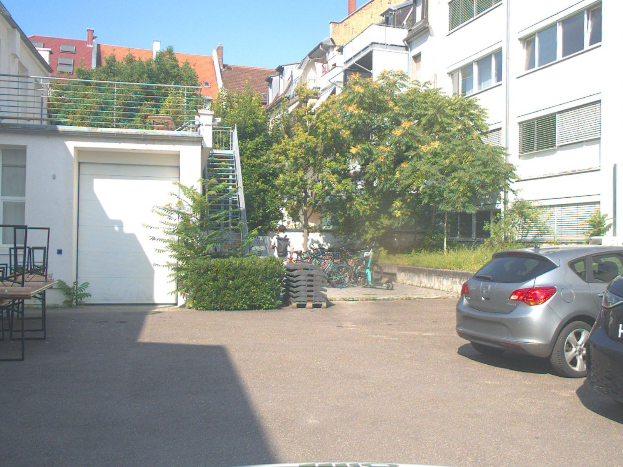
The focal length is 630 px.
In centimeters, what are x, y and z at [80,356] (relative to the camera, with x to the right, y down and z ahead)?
(-288, 146, 787)

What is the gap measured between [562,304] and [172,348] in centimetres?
505

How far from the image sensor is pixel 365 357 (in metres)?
8.23

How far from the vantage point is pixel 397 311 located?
46.2ft

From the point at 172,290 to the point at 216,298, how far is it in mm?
2925

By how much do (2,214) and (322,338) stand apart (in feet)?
30.1

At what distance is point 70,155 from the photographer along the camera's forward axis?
14.9 meters

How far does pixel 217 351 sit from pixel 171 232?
6457 mm

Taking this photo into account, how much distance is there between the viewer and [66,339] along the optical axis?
9.05 m

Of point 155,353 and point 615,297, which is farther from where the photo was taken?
point 155,353

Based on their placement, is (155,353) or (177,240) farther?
(177,240)

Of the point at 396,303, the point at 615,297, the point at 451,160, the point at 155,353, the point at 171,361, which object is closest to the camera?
the point at 615,297

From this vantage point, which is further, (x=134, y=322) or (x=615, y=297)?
(x=134, y=322)

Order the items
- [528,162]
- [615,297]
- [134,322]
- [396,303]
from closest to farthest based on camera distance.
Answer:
[615,297] < [134,322] < [396,303] < [528,162]

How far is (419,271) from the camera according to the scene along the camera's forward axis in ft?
65.0

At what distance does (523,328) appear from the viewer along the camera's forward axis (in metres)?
7.23

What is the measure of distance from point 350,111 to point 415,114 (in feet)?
9.76

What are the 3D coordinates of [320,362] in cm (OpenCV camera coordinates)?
(11, 156, 798)

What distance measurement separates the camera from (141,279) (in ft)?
52.0

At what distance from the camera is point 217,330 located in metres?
10.4

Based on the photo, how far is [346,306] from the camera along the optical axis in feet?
48.4

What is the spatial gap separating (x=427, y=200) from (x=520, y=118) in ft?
14.9

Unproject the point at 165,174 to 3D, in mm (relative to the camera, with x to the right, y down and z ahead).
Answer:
(-3706, -1421, 16002)
